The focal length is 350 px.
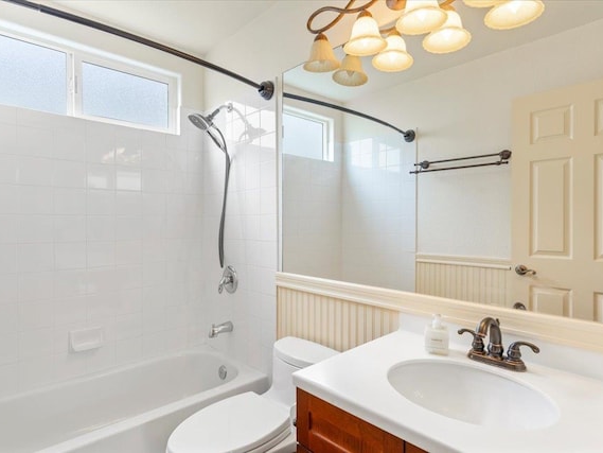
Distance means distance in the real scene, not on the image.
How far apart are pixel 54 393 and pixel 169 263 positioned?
0.93 metres

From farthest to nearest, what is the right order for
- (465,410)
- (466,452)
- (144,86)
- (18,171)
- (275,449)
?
(144,86)
(18,171)
(275,449)
(465,410)
(466,452)

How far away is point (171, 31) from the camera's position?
2261 mm

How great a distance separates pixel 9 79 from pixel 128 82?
63cm

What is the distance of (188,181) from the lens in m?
2.54

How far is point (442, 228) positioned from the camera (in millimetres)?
1292

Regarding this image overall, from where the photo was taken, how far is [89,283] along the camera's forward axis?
2.14 meters

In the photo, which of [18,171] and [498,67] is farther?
[18,171]

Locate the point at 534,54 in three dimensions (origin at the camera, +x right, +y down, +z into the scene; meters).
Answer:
(0.70, -0.52, 1.04)

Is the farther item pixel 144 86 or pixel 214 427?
pixel 144 86

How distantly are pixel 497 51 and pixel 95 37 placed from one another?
2234mm

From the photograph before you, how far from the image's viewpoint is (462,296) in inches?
46.8

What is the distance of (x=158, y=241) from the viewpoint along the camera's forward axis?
7.91 feet

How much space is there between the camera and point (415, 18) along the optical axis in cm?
110

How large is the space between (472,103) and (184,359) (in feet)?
7.48

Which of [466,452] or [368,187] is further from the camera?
[368,187]

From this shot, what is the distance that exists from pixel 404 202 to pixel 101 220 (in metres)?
1.80

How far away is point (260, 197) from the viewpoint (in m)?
2.06

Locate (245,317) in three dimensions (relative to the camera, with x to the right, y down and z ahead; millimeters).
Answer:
(-348, 568, 2194)

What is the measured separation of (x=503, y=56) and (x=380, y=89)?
19.3 inches

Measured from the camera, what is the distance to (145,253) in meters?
2.36

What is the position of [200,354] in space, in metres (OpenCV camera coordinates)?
(-0.69, 0.89, 2.44)

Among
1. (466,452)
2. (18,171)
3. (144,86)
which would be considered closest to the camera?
(466,452)
